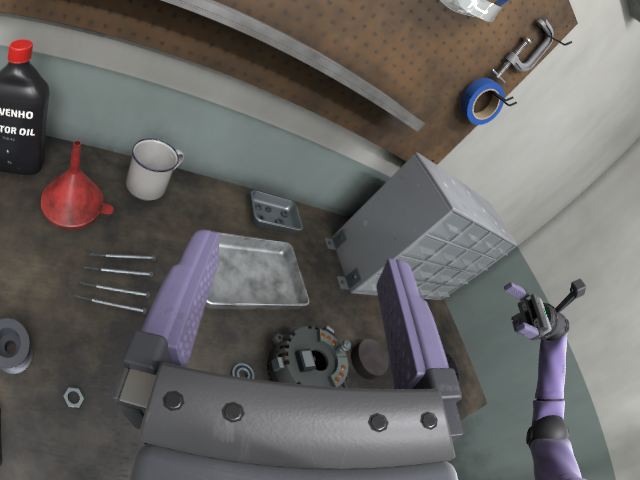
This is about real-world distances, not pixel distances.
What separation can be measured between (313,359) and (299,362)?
2.2 cm

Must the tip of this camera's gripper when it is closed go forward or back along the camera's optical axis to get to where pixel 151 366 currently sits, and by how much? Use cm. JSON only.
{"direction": "back", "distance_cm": 6.3}

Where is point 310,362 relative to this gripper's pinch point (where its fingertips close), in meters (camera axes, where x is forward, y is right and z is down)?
(0.295, -0.006, 0.165)

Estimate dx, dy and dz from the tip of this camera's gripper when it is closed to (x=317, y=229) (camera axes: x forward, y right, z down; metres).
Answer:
(0.642, 0.001, -0.034)

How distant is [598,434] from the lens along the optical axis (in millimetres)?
870

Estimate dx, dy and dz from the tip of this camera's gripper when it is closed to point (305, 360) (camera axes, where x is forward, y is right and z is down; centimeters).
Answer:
(29.2, -1.3, 16.1)

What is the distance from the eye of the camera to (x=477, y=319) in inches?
62.53

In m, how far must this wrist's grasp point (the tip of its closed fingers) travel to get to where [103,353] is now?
0.363

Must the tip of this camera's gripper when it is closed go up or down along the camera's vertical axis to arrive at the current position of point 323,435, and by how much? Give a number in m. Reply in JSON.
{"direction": "down", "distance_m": 0.032}

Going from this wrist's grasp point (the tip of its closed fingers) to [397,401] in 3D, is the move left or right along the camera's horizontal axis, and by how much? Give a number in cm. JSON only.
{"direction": "right", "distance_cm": 2.6}

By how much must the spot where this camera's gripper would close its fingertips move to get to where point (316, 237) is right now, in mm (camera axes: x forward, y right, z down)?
(620, -1, -15)

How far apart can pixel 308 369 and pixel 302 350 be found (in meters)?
0.029

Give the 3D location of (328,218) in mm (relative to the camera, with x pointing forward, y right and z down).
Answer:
(831, 22, -57)

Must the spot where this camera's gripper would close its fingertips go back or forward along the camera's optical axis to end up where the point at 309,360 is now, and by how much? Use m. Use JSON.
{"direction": "forward", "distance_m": 0.296}

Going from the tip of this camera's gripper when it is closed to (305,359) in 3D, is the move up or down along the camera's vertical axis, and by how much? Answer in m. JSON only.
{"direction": "down", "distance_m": 0.160}

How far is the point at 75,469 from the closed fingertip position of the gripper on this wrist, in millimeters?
379

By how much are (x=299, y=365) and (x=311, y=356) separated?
0.022m

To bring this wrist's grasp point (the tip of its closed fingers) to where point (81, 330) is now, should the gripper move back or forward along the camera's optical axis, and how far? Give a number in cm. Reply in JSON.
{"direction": "forward", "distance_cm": 19.1}

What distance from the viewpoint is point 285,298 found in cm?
57.4

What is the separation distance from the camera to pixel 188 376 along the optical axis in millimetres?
61
